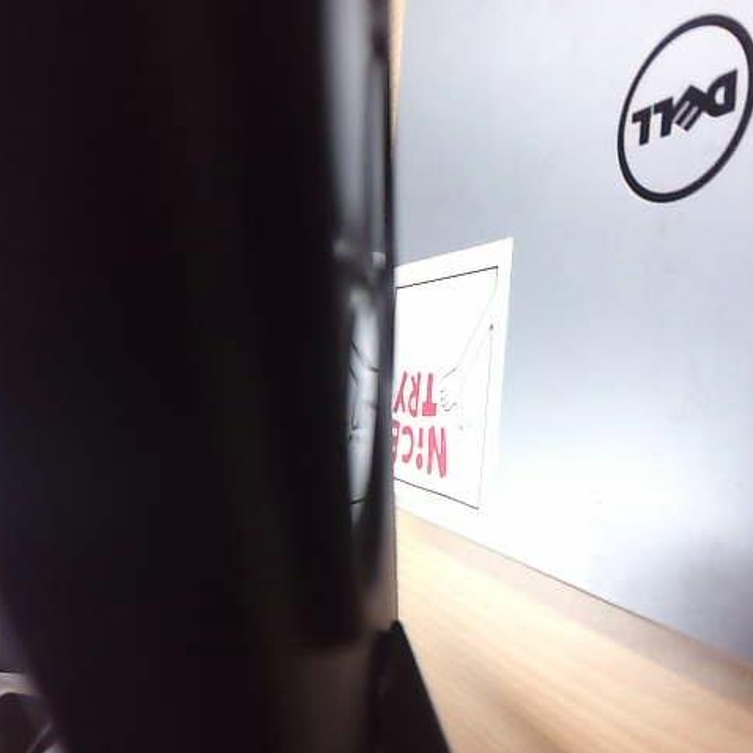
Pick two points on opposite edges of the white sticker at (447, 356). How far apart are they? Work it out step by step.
Physical size ≈ 8.4 cm
Edge pixels: (437, 493), (456, 253)
Size in the image = √((456 − 437)² + (493 − 253)²) = 241 px
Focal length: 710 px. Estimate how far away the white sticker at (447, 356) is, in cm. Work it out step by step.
Depth = focal length × physical size / size in the image = 710 × 8.4 / 241 = 24.7 cm
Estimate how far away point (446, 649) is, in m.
0.275
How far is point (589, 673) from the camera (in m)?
0.203
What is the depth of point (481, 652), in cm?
25.3
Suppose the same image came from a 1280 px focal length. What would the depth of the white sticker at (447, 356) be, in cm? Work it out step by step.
Depth = focal length × physical size / size in the image = 1280 × 8.4 / 241 = 44.6 cm
